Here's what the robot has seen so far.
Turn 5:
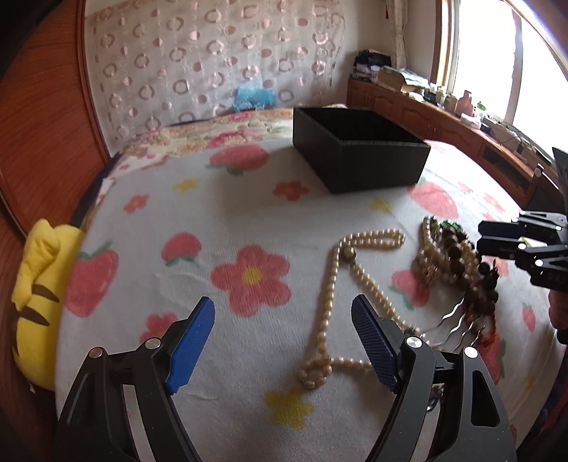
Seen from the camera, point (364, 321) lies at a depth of 9.5 cm.
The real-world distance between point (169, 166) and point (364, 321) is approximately 29.6 cm.
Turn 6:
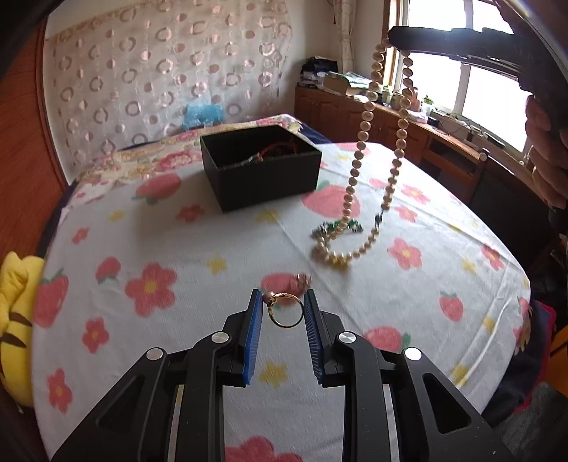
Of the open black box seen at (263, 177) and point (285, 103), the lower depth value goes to the open black box seen at (263, 177).
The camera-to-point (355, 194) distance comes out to 29.2 cm.
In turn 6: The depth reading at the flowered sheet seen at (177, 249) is 20.4 cm.
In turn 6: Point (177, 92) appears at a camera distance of 145.1 cm.
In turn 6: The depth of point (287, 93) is 191.4 cm.
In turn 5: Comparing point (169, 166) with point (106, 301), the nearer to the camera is point (106, 301).
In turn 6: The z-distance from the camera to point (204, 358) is 6.4 cm.
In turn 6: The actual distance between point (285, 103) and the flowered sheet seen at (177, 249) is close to 231.7 cm.
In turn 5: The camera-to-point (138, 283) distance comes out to 14.3 cm.
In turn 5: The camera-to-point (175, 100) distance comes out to 147.0 cm.
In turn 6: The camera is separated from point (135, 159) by 98.1 cm.
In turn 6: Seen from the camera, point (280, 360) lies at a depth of 13.9 cm.
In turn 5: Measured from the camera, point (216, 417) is 8.8 cm away.
